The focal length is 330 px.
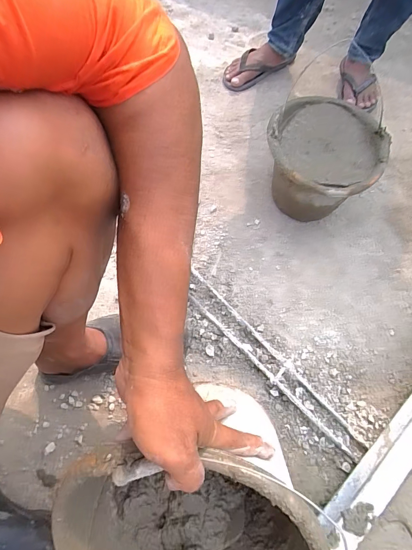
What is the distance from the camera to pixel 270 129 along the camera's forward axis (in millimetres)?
658

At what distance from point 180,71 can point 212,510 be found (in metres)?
0.474

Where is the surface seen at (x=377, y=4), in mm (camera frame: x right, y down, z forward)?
(419, -659, 800)

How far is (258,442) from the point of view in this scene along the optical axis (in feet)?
1.100

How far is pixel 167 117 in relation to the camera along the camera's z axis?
0.239 m

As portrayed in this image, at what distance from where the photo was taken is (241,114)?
945mm

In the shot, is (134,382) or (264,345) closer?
(134,382)

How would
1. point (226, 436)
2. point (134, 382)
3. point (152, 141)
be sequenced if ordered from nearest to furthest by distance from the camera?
point (152, 141)
point (134, 382)
point (226, 436)

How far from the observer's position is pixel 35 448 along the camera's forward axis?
559 millimetres

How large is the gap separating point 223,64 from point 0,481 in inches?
47.01

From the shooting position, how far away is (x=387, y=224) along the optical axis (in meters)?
0.774

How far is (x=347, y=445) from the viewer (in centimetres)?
53.9

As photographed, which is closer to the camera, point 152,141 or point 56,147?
point 56,147

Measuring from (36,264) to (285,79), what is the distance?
105.0cm

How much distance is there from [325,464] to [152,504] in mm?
293

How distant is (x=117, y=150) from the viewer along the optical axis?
0.251 meters

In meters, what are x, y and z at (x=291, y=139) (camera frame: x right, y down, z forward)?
(0.180, -0.285, 0.690)

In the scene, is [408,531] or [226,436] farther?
[408,531]

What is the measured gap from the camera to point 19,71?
7.24 inches

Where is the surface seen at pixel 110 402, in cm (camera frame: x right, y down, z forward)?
(-17.1, 22.9, 58.9)

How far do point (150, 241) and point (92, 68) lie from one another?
11.9cm

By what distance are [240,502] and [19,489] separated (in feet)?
1.204

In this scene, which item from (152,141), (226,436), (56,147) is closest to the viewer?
(56,147)
